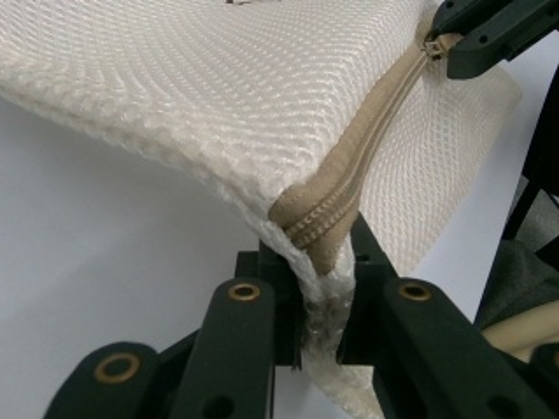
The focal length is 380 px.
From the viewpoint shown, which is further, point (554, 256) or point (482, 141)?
point (554, 256)

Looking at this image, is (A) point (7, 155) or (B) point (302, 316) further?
(A) point (7, 155)

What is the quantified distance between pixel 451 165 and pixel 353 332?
0.417 feet

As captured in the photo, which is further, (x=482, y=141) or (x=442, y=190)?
(x=482, y=141)

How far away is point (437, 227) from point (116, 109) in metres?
0.13

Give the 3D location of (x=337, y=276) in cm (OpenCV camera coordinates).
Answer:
(1.1, 1.3, 7.4)

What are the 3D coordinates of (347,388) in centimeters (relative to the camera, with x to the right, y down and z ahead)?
(1.6, 4.1, 8.7)

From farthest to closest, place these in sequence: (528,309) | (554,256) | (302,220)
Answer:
(554,256)
(528,309)
(302,220)

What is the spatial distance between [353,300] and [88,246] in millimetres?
76

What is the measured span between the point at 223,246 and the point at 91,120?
5.1cm

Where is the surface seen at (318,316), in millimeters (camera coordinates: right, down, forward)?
(8, 22, 79)

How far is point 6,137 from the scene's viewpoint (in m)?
0.11

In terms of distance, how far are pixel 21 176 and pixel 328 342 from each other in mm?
97

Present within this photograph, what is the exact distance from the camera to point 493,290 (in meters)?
0.27

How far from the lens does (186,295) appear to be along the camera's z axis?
11.1 centimetres

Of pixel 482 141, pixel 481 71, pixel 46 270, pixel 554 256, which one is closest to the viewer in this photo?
pixel 46 270

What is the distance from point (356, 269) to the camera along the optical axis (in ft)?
0.25

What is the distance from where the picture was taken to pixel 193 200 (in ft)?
0.38

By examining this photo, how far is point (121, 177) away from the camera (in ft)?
0.38

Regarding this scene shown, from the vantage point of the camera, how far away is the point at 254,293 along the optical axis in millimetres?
67

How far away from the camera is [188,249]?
118mm

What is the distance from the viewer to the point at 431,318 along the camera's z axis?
2.39 inches
